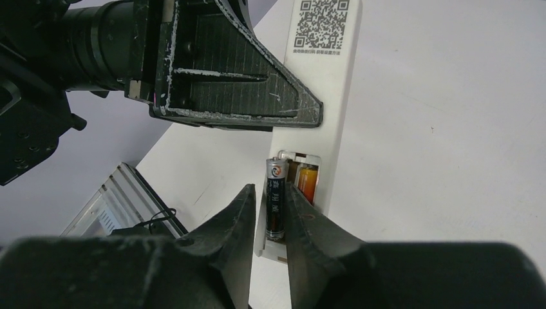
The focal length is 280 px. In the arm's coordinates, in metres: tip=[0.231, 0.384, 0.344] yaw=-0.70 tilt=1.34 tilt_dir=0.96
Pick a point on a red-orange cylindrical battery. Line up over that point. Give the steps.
Red-orange cylindrical battery: pixel (310, 172)
Going straight down, the gripper lands at: (271, 190)
Offset right in the image ≈ 0.022 m
Offset up in the image ≈ 0.008 m
Image right, in the arm's axes = (cos(yaw), sin(yaw)) = (cos(-0.70), sin(-0.70)) = (0.765, -0.644)
Image up, in the arm's axes = (-sin(yaw), cos(yaw)) = (0.644, 0.765)
Move = offset right * image right + offset up * image up = 0.022 * (0.765, -0.644) + 0.008 * (0.644, 0.765) = (0.022, -0.008) m
New position = tip + move = (0.231, 0.384) + (0.022, -0.008) = (0.253, 0.376) m
Distance to move = sqrt(0.022^2 + (-0.008)^2) = 0.023 m
Lined up before moving (within 0.02 m)? 0.023 >= 0.02, so no
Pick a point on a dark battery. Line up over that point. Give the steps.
Dark battery: pixel (277, 164)
Going straight down, the gripper lands at: (271, 190)
Offset right in the image ≈ 0.007 m
Offset up in the image ≈ 0.012 m
Image right, in the arm's axes = (cos(yaw), sin(yaw)) = (cos(-0.70), sin(-0.70)) = (0.765, -0.644)
Image up, in the arm's axes = (-sin(yaw), cos(yaw)) = (0.644, 0.765)
Move = offset right * image right + offset up * image up = 0.007 * (0.765, -0.644) + 0.012 * (0.644, 0.765) = (0.013, 0.005) m
New position = tip + move = (0.231, 0.384) + (0.013, 0.005) = (0.244, 0.389) m
Distance to move = sqrt(0.013^2 + 0.005^2) = 0.014 m
Lined up before moving (within 0.02 m)? 0.014 < 0.02, so yes
